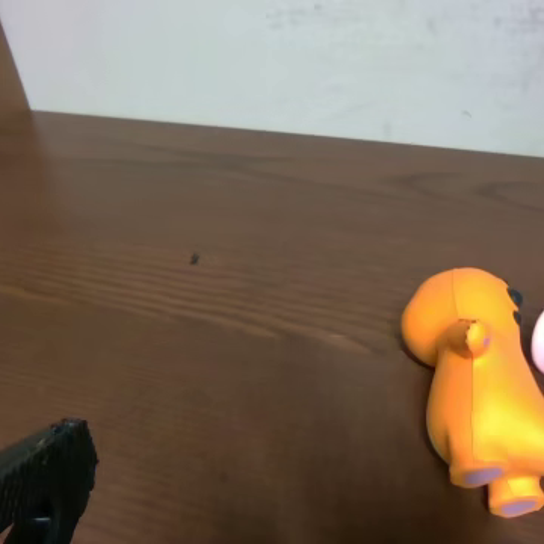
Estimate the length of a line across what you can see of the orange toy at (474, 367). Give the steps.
True size ≈ 13.3 cm
Edge pixels: (441, 272), (526, 513)
Size in pixels = √((526 − 441)² + (513 − 272)²) = 256 px
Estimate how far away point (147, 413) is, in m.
0.285
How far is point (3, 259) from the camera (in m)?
0.403
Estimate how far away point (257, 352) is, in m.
0.324
